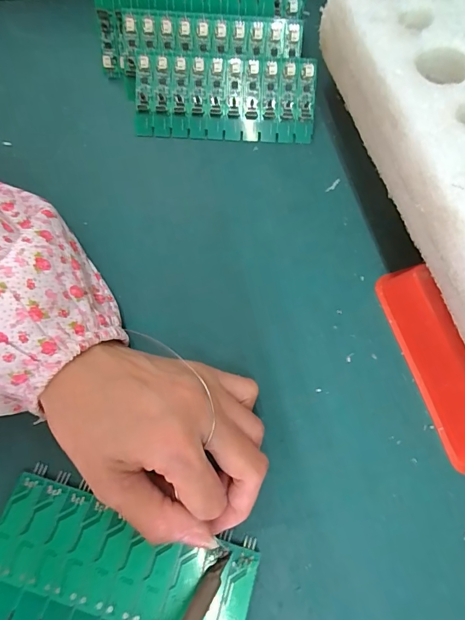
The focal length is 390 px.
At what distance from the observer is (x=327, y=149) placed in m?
0.298

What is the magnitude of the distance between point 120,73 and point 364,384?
0.304 m

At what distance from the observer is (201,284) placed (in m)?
0.269

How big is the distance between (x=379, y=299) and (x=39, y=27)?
0.360 m

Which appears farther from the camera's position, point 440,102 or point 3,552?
point 3,552

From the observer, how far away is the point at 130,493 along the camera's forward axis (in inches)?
7.61

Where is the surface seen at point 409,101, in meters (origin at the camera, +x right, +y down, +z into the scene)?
(0.089, -0.105, 0.186)

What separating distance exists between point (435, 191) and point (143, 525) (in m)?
0.209

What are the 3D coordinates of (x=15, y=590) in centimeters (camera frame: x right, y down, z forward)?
(-10.9, 14.0, 21.0)

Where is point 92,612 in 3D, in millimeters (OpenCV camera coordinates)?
(-69, 150, 208)

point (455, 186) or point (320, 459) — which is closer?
point (455, 186)

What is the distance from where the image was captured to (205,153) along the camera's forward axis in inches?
11.80

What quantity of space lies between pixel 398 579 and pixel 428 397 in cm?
10.0

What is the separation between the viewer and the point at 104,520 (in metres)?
0.224

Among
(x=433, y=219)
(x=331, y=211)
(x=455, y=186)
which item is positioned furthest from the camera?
(x=331, y=211)

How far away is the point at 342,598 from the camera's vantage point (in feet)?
0.719

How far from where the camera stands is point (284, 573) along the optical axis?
8.77 inches

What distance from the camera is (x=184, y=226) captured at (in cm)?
28.0

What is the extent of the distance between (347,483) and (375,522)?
25 mm

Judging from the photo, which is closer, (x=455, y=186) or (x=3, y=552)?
(x=455, y=186)

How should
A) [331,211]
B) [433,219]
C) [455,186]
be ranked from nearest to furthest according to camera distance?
[455,186], [433,219], [331,211]

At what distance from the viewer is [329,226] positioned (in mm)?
279

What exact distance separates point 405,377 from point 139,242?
20.2 cm
